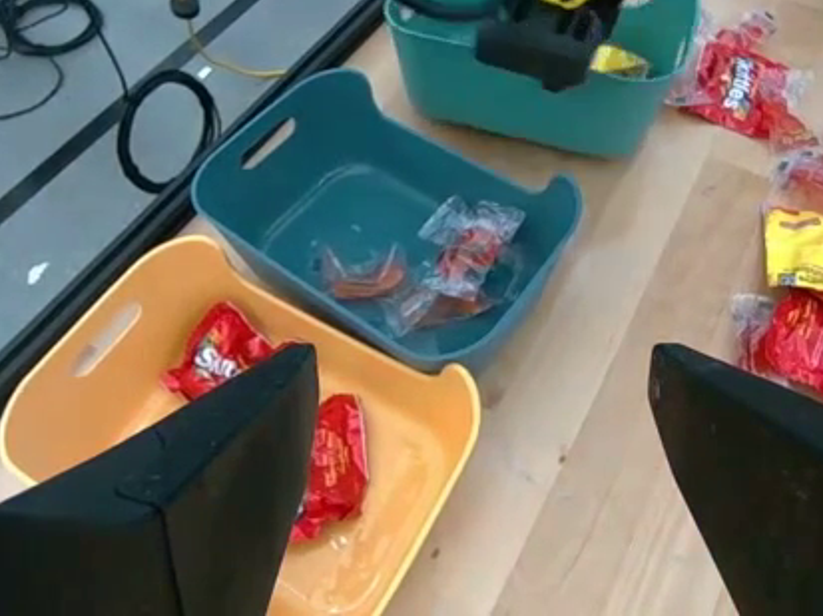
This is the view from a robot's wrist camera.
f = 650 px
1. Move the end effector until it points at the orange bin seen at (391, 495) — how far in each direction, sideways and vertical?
Left 3.5 centimetres / down 18.1 centimetres
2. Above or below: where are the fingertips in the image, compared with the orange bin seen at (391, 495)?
Above
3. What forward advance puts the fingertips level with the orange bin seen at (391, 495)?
About 18.7 centimetres
